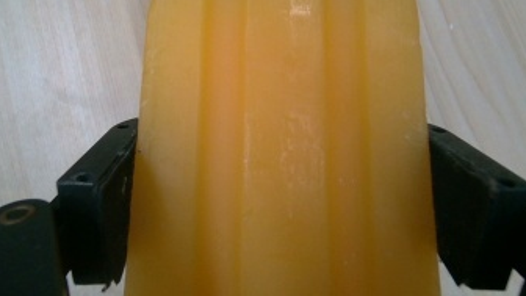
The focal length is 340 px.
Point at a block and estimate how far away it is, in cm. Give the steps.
Position in the image: (277, 141)
Edge pixels: (140, 134), (426, 134)
Apparent span = 426 − 140 = 286 px
Physical span ≈ 6.5 cm
Depth = focal length × physical span / apparent span = 340 × 6.5 / 286 = 7.7 cm
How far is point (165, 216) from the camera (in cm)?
7.4
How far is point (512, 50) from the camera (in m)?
0.215
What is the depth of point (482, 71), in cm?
21.1
